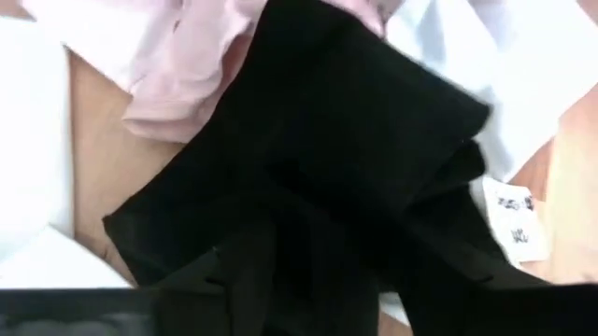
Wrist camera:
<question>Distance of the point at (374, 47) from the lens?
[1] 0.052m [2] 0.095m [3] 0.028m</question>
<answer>[2] 0.095m</answer>
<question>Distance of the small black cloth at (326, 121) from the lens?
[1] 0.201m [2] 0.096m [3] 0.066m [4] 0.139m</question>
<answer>[2] 0.096m</answer>
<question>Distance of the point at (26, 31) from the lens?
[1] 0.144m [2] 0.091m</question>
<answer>[1] 0.144m</answer>
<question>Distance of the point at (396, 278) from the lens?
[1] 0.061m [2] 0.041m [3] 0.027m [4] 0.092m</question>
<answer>[4] 0.092m</answer>
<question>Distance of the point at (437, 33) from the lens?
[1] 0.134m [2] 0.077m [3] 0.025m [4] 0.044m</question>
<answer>[1] 0.134m</answer>
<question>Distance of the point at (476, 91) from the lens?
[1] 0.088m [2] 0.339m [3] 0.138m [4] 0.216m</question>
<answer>[3] 0.138m</answer>
